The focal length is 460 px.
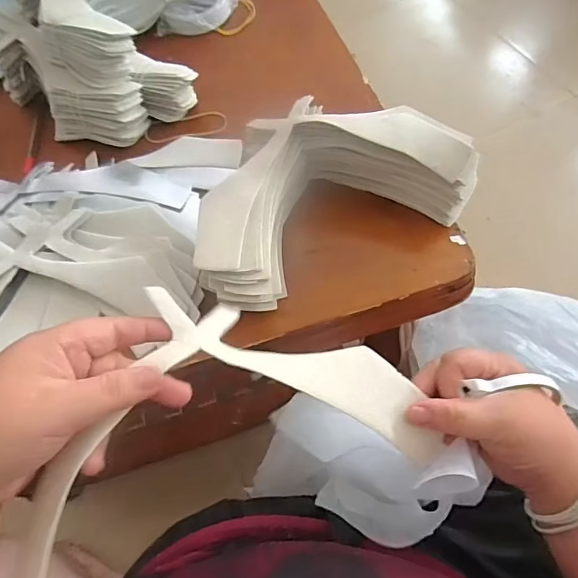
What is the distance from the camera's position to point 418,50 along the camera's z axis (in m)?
1.447

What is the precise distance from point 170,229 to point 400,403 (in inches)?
11.27

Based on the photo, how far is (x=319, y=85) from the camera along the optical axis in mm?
608

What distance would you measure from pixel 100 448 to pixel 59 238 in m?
0.280

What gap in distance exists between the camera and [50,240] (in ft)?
1.527

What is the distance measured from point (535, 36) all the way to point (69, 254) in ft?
6.436

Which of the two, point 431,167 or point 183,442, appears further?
point 183,442

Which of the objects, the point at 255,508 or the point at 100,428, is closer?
the point at 100,428

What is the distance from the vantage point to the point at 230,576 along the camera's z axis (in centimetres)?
30.0

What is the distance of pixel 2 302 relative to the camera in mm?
454

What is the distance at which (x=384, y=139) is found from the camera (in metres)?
0.451

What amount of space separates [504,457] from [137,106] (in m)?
0.515

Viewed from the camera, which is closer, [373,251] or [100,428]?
[100,428]

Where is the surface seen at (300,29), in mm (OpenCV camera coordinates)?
(18, -387, 664)

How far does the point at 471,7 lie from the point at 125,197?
194.4cm

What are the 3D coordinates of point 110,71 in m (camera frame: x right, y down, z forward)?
(-0.197, -0.239, 0.497)

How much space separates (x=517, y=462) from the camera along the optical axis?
1.009ft

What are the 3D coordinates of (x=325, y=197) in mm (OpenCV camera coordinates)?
(42, -107, 530)

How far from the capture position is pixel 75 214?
18.74 inches

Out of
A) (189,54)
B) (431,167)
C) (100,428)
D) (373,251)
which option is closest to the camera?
(100,428)

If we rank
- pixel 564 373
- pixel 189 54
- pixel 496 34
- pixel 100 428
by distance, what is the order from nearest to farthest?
1. pixel 100 428
2. pixel 564 373
3. pixel 189 54
4. pixel 496 34

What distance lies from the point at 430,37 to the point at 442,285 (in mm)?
1288

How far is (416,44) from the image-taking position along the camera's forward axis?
4.727 feet
